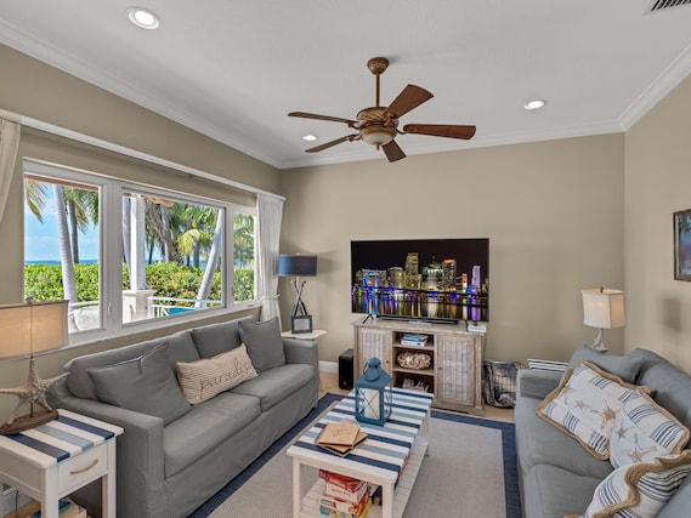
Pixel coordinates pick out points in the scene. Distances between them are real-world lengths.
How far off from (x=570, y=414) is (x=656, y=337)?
1.45 metres

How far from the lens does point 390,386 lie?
7.24ft

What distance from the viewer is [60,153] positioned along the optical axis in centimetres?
226

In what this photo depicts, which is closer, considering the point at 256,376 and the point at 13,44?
the point at 13,44

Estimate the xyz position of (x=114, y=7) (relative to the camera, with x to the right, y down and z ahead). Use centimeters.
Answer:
(-121, -132, 181)

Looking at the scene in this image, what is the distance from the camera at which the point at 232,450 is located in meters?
2.27

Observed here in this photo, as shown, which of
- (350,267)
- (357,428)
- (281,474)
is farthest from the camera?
(350,267)

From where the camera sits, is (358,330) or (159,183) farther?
(358,330)

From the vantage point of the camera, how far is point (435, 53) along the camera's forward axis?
7.41 feet

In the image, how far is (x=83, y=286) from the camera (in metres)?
2.50

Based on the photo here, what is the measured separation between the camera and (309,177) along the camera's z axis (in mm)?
4641

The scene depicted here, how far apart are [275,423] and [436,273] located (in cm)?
219

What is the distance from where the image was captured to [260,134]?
370 centimetres

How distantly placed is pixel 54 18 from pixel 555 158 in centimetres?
415

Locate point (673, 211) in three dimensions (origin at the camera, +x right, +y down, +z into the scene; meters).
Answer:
(2.38, -0.34, 2.58)

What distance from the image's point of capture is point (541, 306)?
3669mm

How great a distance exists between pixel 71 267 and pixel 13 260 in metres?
0.36

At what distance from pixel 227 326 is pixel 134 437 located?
1.38 metres

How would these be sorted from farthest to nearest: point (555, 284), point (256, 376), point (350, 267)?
point (350, 267), point (555, 284), point (256, 376)

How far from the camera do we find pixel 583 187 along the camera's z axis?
3.55 metres

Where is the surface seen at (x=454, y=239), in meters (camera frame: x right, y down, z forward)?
(1.16, -0.21, 3.72)

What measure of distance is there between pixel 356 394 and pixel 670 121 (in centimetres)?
302

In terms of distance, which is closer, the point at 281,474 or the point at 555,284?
the point at 281,474
